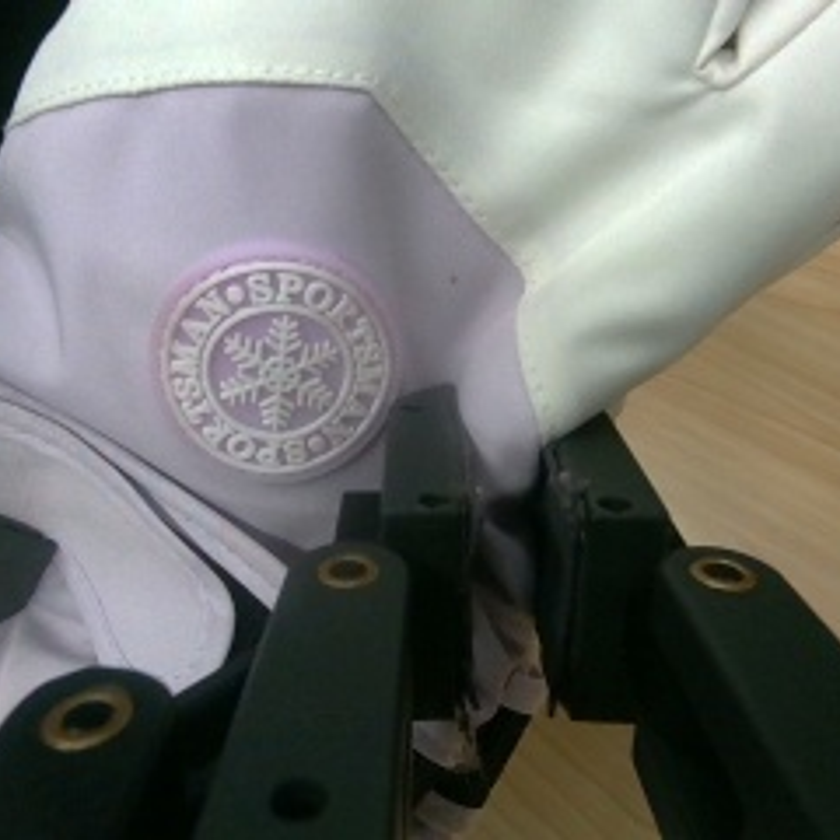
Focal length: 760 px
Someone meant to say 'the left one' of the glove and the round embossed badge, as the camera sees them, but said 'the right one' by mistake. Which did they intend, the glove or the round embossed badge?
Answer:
the round embossed badge
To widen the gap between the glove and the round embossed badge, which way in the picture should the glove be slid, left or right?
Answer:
right
